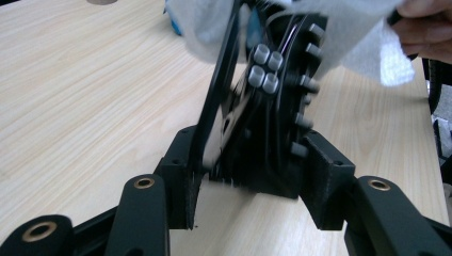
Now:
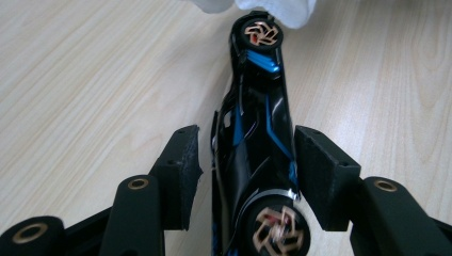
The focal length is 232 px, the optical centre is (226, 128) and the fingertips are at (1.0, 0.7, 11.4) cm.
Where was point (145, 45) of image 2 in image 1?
[156, 86]
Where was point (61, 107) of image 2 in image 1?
[79, 122]
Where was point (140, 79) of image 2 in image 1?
[149, 109]
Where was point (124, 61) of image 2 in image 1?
[138, 95]
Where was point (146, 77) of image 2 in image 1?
[154, 108]
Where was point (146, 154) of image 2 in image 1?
[148, 164]
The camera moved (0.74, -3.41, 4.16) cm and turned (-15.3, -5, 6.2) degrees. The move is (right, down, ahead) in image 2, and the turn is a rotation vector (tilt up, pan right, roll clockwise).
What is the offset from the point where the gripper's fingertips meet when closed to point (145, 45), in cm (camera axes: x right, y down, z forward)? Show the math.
Same point in image 1: (156, 86)
Lens distortion: small
With the camera's turn undone = (156, 86) rotated by (15.3, 5, -6.2) degrees = (165, 27)
Parallax in x = 165 − 145 = 20 px
Pixels from centre = 165 − 226 = -61 px
Depth = (focal length × move right − pixels from centre × move ahead) ÷ parallax = (232 × 0.74 − (-61) × 4.16) ÷ 20 = (171.68 − (-253.76)) ÷ 20 = 425.44 ÷ 20 = 21.3 cm
Right of the camera = (x − centre x) × depth ÷ focal length = (145 − 226) × 21.3 ÷ 232 = -7.4 cm
Down from the camera = (y − centre y) × depth ÷ focal length = (45 − 128) × 21.3 ÷ 232 = -7.6 cm
Offset = (right, down, depth) − fingertips = (-7.4, -7.6, 21.3) − (1.0, 0.7, 11.4) = (-8.4, -8.3, 9.9) cm
Would the fingertips close on that exact spot? no
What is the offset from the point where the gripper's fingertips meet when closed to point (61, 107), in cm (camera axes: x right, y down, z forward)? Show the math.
Same point in image 1: (79, 122)
Lens distortion: small
With the camera's turn undone = (79, 122) rotated by (15.3, 5, -6.2) degrees = (99, 75)
Parallax in x = 99 − 61 = 38 px
Pixels from centre = 99 − 226 = -127 px
Depth = (focal length × move right − pixels from centre × move ahead) ÷ parallax = (232 × 0.74 − (-127) × 4.16) ÷ 38 = (171.68 − (-528.32)) ÷ 38 = 700 ÷ 38 = 18.4 cm
Right of the camera = (x − centre x) × depth ÷ focal length = (61 − 226) × 18.4 ÷ 232 = -13.1 cm
Down from the camera = (y − centre y) × depth ÷ focal length = (107 − 128) × 18.4 ÷ 232 = -1.7 cm
Offset = (right, down, depth) − fingertips = (-13.1, -1.7, 18.4) − (1.0, 0.7, 11.4) = (-14.1, -2.4, 7.0) cm
Would the fingertips close on that exact spot? no
